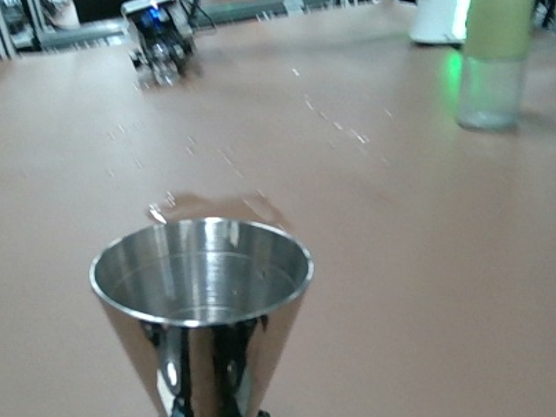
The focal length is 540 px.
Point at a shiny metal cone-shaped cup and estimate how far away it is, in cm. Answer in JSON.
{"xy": [201, 295], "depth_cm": 12.6}
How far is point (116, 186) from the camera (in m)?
0.638
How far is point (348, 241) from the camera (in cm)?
46.8
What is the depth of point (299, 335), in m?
0.371
